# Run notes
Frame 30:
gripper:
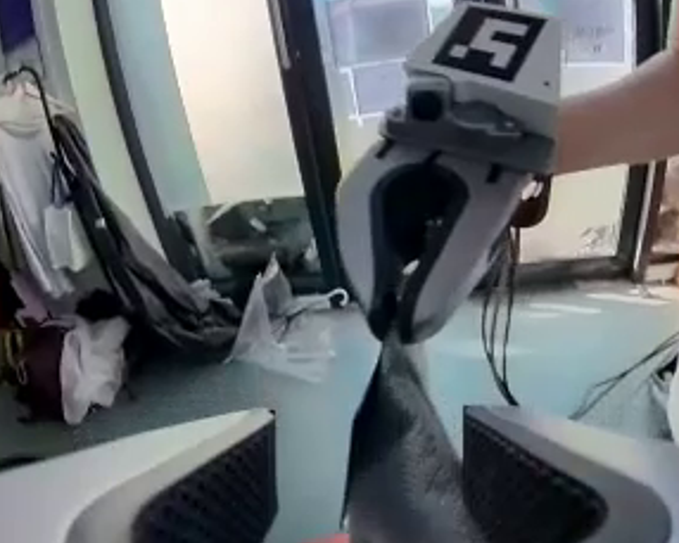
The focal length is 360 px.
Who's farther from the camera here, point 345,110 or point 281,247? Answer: point 281,247
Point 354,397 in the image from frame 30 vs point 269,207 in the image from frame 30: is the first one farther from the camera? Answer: no
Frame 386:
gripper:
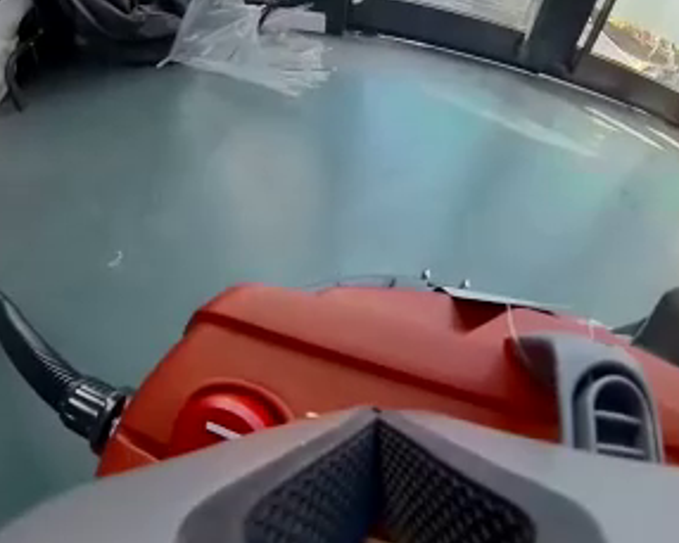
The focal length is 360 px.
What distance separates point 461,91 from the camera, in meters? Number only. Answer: 1.06
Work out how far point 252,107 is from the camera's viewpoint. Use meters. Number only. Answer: 0.90
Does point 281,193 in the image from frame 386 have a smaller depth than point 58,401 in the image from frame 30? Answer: yes
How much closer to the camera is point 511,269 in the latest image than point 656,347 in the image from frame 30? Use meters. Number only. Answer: 0.55
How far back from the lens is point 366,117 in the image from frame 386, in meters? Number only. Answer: 0.92
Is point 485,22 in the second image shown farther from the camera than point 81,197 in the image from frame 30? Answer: no
